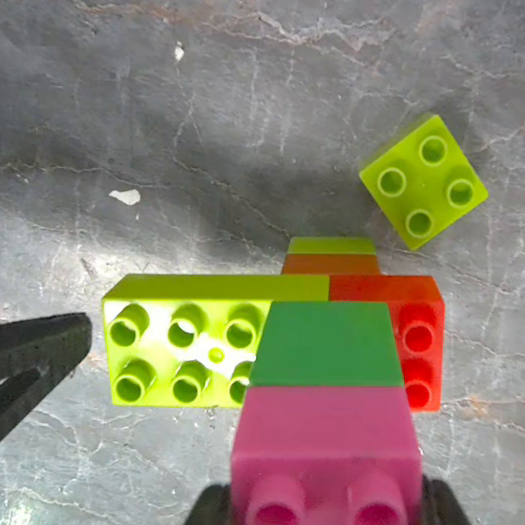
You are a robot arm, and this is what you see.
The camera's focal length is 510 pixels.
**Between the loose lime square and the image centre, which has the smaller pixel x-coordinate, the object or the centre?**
the centre

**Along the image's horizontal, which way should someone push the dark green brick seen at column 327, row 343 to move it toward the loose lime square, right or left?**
right

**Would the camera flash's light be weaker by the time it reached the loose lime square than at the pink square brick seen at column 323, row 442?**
yes

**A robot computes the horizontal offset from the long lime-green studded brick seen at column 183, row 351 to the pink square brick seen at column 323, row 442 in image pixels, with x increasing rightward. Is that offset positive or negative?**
positive

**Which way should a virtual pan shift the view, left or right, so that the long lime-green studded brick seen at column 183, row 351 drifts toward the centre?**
left

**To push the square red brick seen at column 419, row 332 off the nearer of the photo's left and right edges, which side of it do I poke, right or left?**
left

